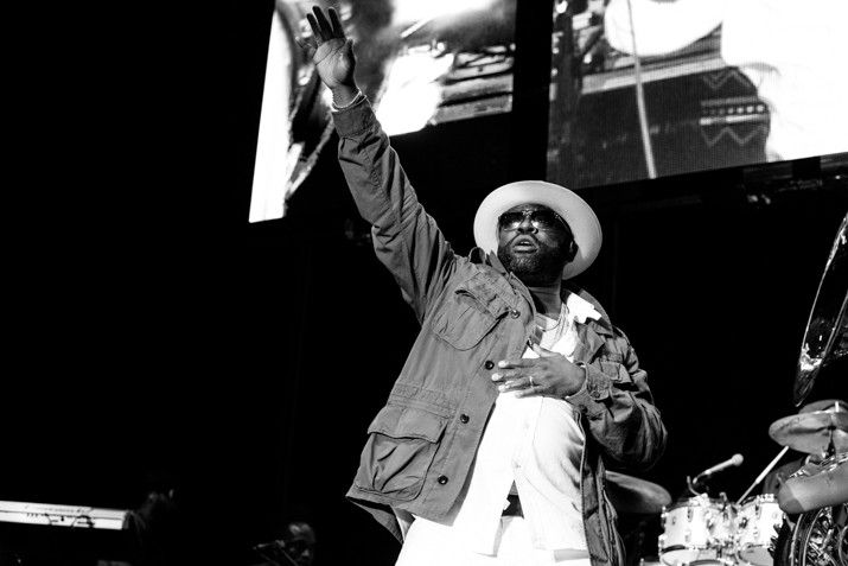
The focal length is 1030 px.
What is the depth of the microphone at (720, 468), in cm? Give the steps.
Edges: (693, 481), (743, 456)
True span parallel to the image plane ≈ 29.5 cm
Apparent span = √((743 − 693)² + (481 − 456)²) = 56 px
Distance from the camera = focal length × true span ÷ apparent span = 1030 × 29.5 ÷ 56 = 542.6 cm
